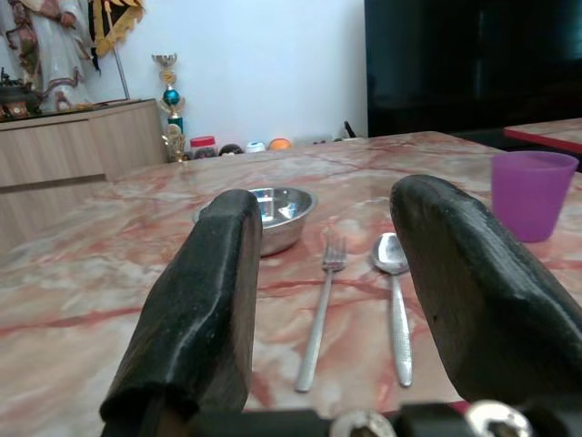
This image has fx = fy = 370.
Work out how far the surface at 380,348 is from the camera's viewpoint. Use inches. 9.9 in
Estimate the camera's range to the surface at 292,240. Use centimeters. 40.8 cm
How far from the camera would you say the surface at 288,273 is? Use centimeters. 36.2 cm
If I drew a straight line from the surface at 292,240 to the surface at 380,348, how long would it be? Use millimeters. 179 mm
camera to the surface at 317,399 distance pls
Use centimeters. 21.9 cm
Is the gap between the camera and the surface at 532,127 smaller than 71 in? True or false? true
